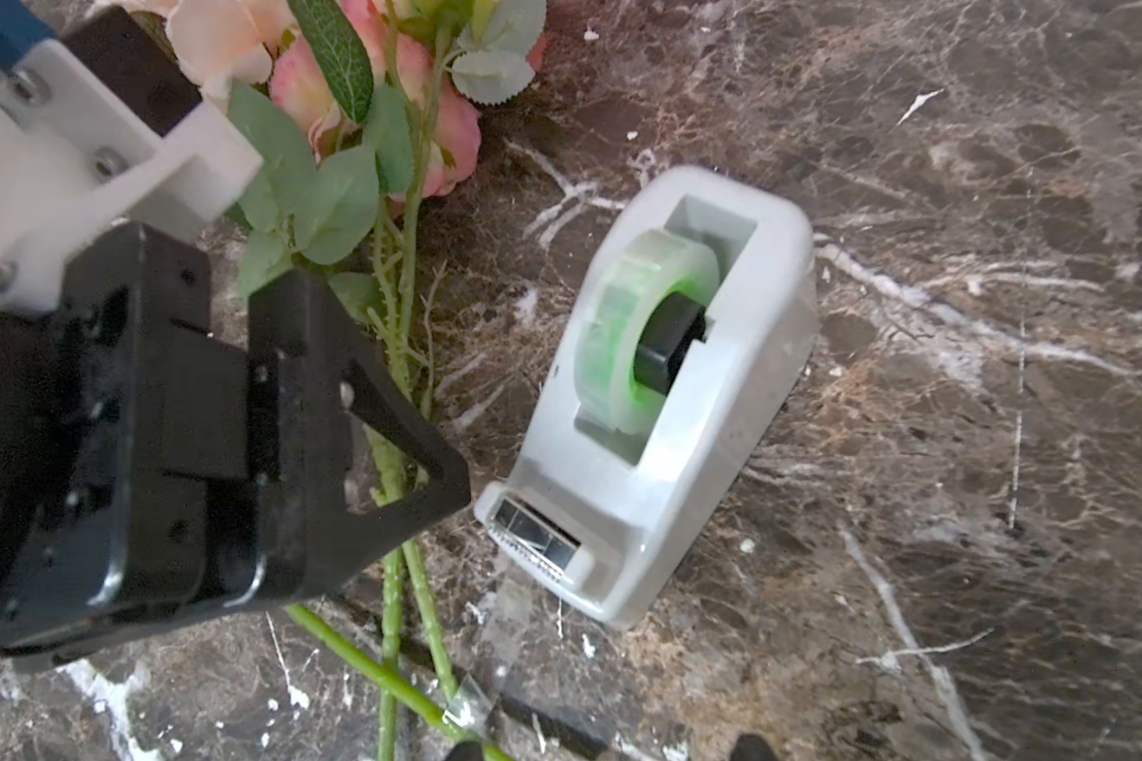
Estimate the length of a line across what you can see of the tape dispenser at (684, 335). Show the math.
True size ~ 11.1 cm
Edge pixels: (537, 581), (770, 194)
Apparent size = sqrt((770 - 537)**2 + (581 - 194)**2) = 452 px
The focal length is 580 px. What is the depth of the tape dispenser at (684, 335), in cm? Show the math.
Distance from the camera = focal length * true size / apparent size = 580 * 11.1 / 452 = 14.2 cm
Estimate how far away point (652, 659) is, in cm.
17.4
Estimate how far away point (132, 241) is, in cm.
10.6
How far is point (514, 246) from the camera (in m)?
0.231
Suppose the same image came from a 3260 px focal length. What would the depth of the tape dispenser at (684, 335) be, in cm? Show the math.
Distance from the camera = focal length * true size / apparent size = 3260 * 11.1 / 452 = 80.1 cm
